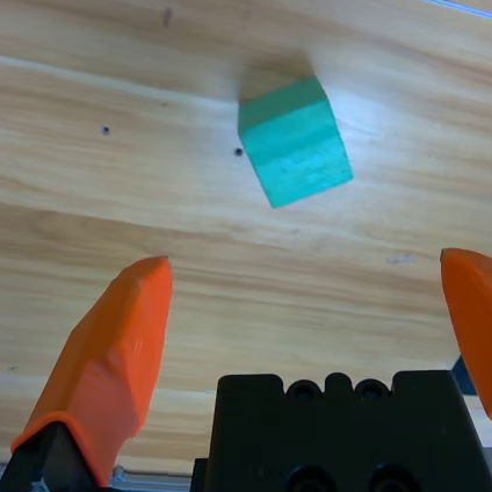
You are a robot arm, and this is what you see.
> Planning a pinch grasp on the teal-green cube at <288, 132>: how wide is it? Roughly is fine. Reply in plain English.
The real width of the teal-green cube at <288, 132> is roughly 0.04 m.
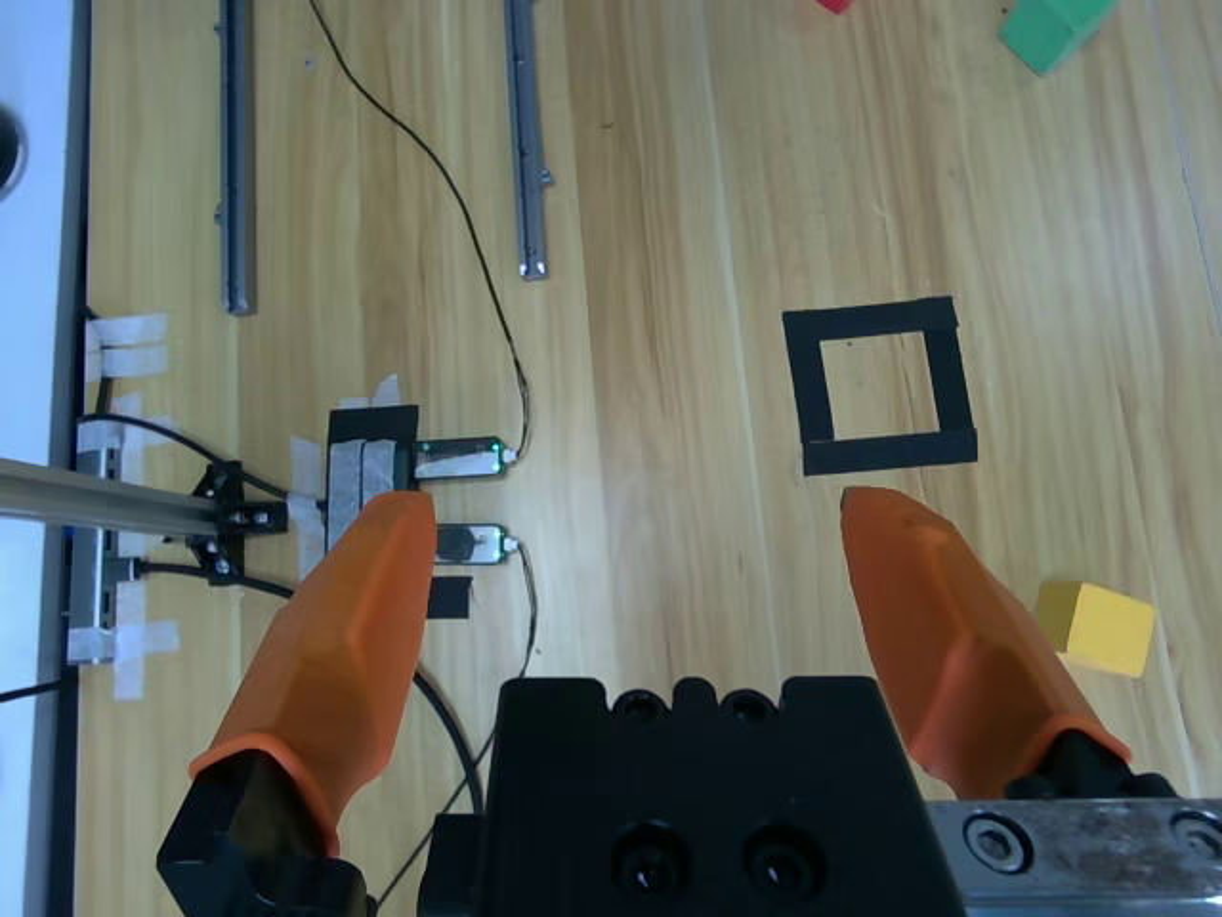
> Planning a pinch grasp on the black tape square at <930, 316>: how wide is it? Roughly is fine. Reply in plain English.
The real width of the black tape square at <930, 316> is roughly 0.10 m.
